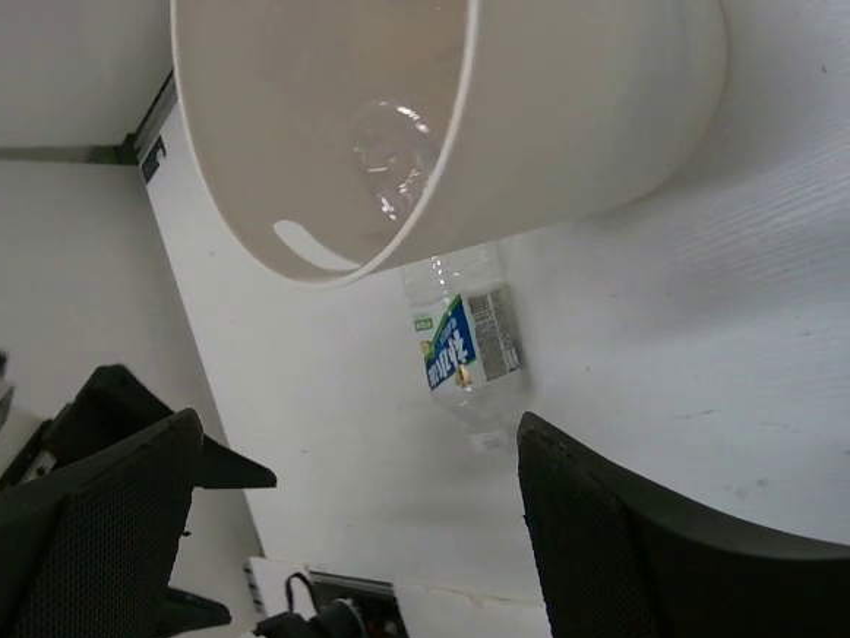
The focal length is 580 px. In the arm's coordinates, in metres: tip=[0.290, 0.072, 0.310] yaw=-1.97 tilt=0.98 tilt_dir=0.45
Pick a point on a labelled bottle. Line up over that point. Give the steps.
Labelled bottle: pixel (468, 341)
Going straight down, the gripper lands at: (743, 288)
Gap right in the picture: about -0.161 m
Gap up in the picture: about -0.056 m
Picture right, in the arm's axes = (cos(yaw), sin(yaw)) = (cos(-1.97), sin(-1.97)) = (-0.389, -0.921)
Picture up, in the arm's axes = (-sin(yaw), cos(yaw)) = (0.921, -0.389)
Move = gap right * picture right + gap up * picture up = -0.161 * (-0.389, -0.921) + (-0.056) * (0.921, -0.389) = (0.011, 0.170) m
Target = tip + move = (0.290, 0.072) + (0.011, 0.170) = (0.301, 0.242) m
Length of the move = sqrt(0.011^2 + 0.170^2) = 0.170 m
Lined up to begin with (within 0.02 m)? 0.170 >= 0.02, so no
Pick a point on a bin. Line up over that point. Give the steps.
Bin: pixel (602, 132)
Going straight down, the gripper lands at: (743, 288)
Gap right in the picture: about -0.022 m
Gap up in the picture: about 0.080 m
Picture right, in the arm's axes = (cos(yaw), sin(yaw)) = (cos(-1.97), sin(-1.97)) = (-0.389, -0.921)
Picture up, in the arm's axes = (-sin(yaw), cos(yaw)) = (0.921, -0.389)
Move = gap right * picture right + gap up * picture up = -0.022 * (-0.389, -0.921) + 0.080 * (0.921, -0.389) = (0.082, -0.011) m
Target = tip + move = (0.290, 0.072) + (0.082, -0.011) = (0.372, 0.061) m
Length of the move = sqrt(0.082^2 + (-0.011)^2) = 0.083 m
Lined up to begin with (within 0.02 m)? 0.083 >= 0.02, so no
